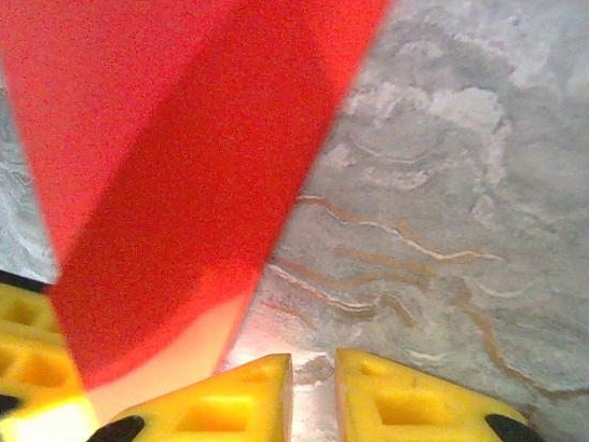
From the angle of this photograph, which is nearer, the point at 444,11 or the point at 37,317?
the point at 444,11

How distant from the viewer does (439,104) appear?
7.5cm

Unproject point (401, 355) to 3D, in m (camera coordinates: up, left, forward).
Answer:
(-0.028, -0.023, 0.088)

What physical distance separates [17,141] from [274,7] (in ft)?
0.545

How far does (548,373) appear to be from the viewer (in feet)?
0.230

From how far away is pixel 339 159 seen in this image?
0.295 feet

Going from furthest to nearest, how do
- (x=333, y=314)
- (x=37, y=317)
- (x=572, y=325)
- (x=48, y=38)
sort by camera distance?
(x=48, y=38) → (x=37, y=317) → (x=333, y=314) → (x=572, y=325)

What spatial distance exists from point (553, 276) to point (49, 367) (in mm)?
119

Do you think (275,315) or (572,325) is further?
(275,315)

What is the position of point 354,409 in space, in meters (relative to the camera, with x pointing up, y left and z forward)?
(-0.030, -0.010, 0.067)

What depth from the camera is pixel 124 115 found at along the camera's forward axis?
131mm

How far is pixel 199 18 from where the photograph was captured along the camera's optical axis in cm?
10.3

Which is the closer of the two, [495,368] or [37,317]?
[495,368]

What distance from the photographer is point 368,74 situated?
8.3 cm

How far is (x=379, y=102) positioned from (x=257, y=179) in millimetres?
35

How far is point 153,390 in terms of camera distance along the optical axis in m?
0.124

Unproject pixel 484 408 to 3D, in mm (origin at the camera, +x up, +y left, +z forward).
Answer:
(-29, -30, 65)

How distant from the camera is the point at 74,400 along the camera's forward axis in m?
0.103

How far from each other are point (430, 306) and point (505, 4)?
0.180ft

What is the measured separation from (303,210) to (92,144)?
91 mm

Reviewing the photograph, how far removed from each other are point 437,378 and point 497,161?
0.040m

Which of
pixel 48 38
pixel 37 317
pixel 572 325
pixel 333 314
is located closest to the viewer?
pixel 572 325

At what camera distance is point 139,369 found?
4.80 inches
